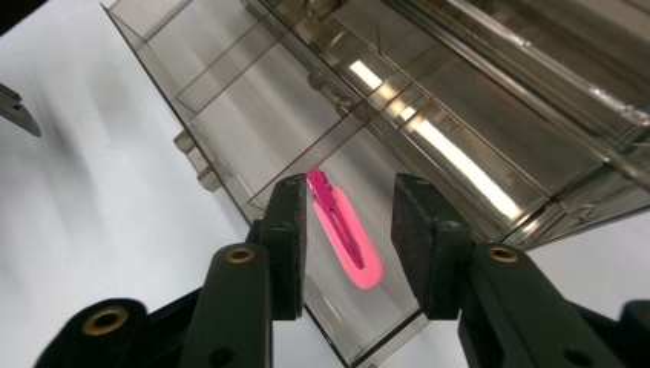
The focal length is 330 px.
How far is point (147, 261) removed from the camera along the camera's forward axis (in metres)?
0.193

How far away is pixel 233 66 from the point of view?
22.7 cm

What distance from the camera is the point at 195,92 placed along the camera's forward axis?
227 mm

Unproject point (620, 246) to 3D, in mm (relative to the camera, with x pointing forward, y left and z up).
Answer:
(144, -128, -27)

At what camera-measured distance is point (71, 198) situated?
221mm

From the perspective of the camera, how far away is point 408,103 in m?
0.186

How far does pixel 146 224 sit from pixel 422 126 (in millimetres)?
172

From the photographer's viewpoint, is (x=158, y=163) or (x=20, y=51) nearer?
(x=158, y=163)

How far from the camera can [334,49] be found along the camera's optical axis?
0.209m

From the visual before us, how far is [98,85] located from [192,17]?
0.087m

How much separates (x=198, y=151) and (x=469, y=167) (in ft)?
0.433

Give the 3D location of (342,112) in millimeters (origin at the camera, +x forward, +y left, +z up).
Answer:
(195, -11, 41)

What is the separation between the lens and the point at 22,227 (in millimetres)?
221

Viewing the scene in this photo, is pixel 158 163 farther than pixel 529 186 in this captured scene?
Yes

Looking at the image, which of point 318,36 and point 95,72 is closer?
point 318,36

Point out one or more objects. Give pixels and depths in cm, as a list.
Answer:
- pink clip (345,230): 13.3 cm

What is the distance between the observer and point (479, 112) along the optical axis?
0.175 metres

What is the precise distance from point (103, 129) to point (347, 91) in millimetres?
175
